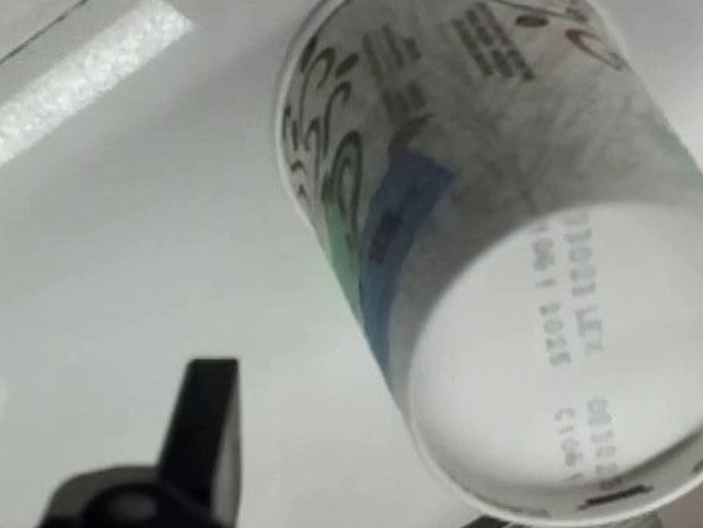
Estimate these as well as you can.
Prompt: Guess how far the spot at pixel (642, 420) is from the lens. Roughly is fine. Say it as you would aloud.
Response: eighteen centimetres

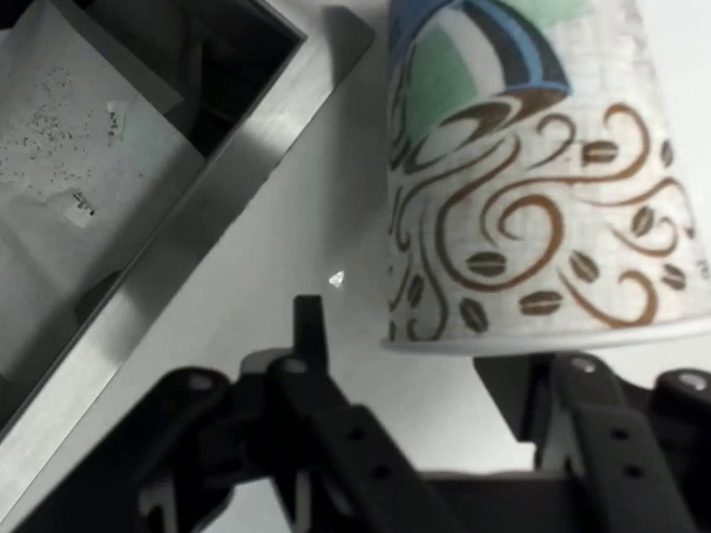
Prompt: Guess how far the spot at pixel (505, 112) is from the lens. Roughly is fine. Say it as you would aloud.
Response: fourteen centimetres

